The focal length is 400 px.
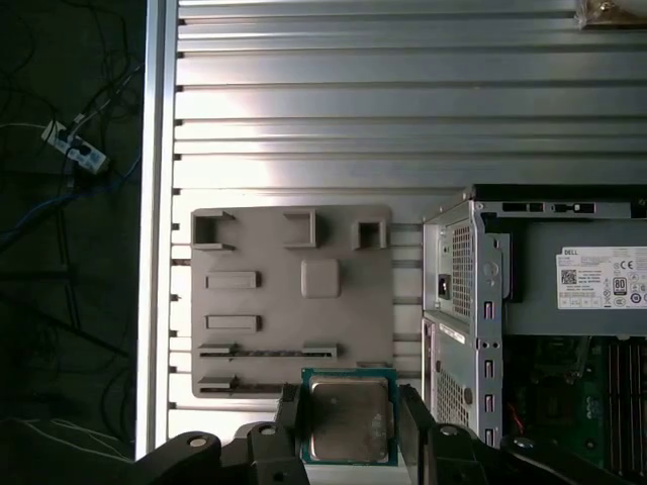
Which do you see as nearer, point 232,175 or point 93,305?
point 232,175

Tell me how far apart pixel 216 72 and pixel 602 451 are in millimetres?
577

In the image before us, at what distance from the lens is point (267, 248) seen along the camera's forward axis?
435 millimetres

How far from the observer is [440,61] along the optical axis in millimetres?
444

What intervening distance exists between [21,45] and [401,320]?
162.0cm

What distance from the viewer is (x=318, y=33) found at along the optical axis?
0.452m

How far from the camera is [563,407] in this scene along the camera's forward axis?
402 mm

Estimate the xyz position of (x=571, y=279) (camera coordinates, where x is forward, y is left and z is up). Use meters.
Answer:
(0.271, -0.170, -0.021)

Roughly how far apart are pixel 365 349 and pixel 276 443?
33.4cm

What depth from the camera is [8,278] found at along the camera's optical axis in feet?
3.546

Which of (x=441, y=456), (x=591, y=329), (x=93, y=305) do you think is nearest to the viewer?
(x=441, y=456)

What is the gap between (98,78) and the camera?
1.328 m

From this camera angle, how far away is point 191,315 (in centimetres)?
43.6

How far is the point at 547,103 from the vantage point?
0.436 metres

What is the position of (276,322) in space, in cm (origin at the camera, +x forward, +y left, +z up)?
(43.1, 5.1, -8.1)

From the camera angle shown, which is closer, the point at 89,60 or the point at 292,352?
the point at 292,352

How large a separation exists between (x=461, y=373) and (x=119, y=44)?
151.6 cm
